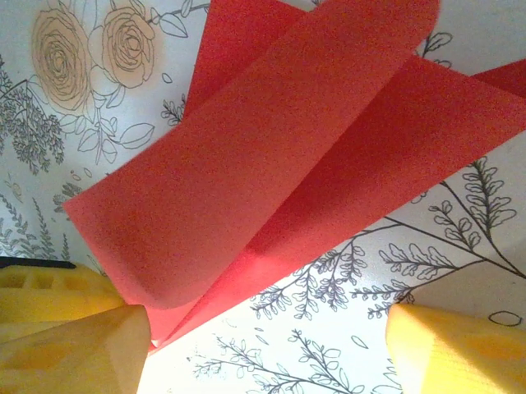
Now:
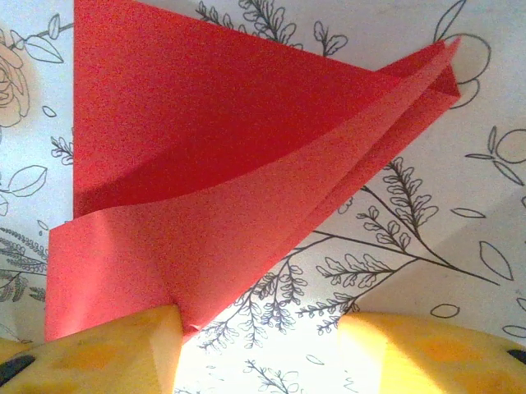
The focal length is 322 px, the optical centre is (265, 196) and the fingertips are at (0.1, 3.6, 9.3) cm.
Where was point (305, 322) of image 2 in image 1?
[357, 303]
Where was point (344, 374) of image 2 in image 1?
[386, 362]
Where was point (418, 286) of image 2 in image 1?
[480, 287]
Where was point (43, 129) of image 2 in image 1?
[159, 92]
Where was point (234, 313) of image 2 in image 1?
[291, 283]
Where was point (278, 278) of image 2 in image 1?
[339, 256]
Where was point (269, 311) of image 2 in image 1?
[324, 286]
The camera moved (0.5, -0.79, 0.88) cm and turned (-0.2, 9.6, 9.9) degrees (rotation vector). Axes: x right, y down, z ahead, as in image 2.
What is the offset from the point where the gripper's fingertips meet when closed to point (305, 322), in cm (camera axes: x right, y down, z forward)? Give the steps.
Match in image 1: (357, 303)
Lens distortion: small
Corrected for the turn = (357, 303) rotated by (0.2, -9.6, -9.9) degrees = (317, 286)
Disparity in y = 286 - 322 = -36 px
Pixels from centre = 286 - 196 = 90 px
Depth = (focal length * move down - pixels from centre * move ahead) / disparity = (322 * (-0.79) - 90 * 0.88) / (-36) = (-254.38 - 79.2) / (-36) = -333.58 / (-36) = 9.3 cm
Right of the camera = (x - centre x) * depth / focal length = (305 - 265) * 9.3 / 322 = 1.2 cm
Down from the camera = (y - centre y) * depth / focal length = (322 - 196) * 9.3 / 322 = 3.6 cm
Offset = (right, down, depth) - fingertips = (1.2, 3.6, 9.3) - (0.1, 3.6, 9.3) = (1.1, 0.0, 0.0) cm
Between the fingers? yes
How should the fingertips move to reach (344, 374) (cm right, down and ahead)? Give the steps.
Match in image 1: (386, 362)
Lens distortion: small
Corrected for the turn = (386, 362) rotated by (0.2, -9.6, -9.9) degrees = (352, 334)
Disparity in y = 334 - 374 = -40 px
Pixels from centre = 334 - 196 = 138 px
Depth = (focal length * move down - pixels from centre * move ahead) / disparity = (322 * (-0.79) - 138 * 0.88) / (-40) = (-254.38 - 121.44) / (-40) = -375.82 / (-40) = 9.4 cm
Right of the camera = (x - centre x) * depth / focal length = (344 - 265) * 9.4 / 322 = 2.3 cm
Down from the camera = (y - centre y) * depth / focal length = (374 - 196) * 9.4 / 322 = 5.2 cm
Offset = (right, down, depth) - fingertips = (2.3, 5.2, 9.4) - (0.1, 3.6, 9.3) = (2.2, 1.6, 0.1) cm
Between the fingers? maybe
